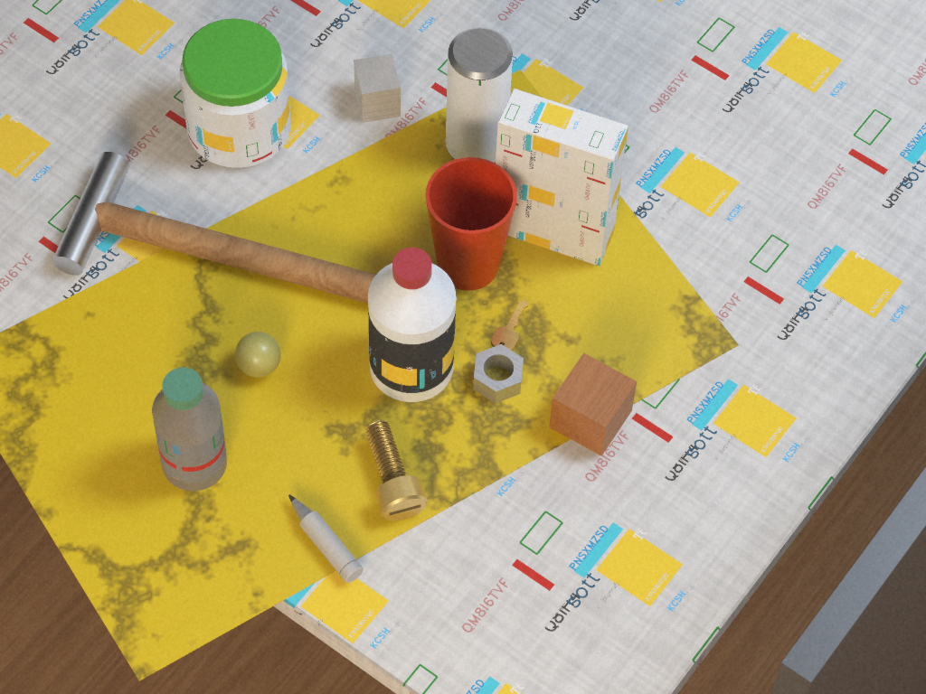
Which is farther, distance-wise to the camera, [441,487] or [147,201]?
[147,201]

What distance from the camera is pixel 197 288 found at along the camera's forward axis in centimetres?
205.5

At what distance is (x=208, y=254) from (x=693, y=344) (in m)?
0.41

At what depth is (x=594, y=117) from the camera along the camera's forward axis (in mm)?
1958

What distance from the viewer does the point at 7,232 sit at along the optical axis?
6.823 ft

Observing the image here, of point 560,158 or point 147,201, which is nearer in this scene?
point 560,158

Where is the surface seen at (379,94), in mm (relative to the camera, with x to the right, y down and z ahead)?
(-71, -216, 2113)

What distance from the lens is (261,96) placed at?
6.699 feet

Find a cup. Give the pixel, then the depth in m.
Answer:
[470,207], 2.047 m

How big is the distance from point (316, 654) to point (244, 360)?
752 mm

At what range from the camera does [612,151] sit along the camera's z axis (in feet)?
6.37

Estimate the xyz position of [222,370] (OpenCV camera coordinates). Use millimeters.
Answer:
(-196, 20, 2016)

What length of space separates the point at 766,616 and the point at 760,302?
2.380 feet

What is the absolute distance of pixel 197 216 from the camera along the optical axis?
6.863ft

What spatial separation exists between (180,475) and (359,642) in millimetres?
194

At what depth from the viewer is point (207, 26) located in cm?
206.4

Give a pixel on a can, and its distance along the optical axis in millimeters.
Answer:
(477, 91), 2023 millimeters

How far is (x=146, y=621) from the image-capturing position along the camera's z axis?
1.90 metres
